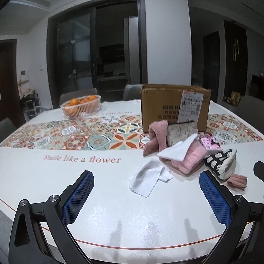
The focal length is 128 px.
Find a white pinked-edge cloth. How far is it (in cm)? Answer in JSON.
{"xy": [148, 178], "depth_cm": 26.4}
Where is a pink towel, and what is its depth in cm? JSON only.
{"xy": [157, 135], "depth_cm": 31.6}
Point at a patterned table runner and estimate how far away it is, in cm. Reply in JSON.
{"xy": [75, 137], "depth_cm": 44.1}
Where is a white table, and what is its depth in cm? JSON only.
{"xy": [44, 177], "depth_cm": 25.0}
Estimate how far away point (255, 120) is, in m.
0.50
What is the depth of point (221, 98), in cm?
250.2
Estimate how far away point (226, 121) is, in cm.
53.3
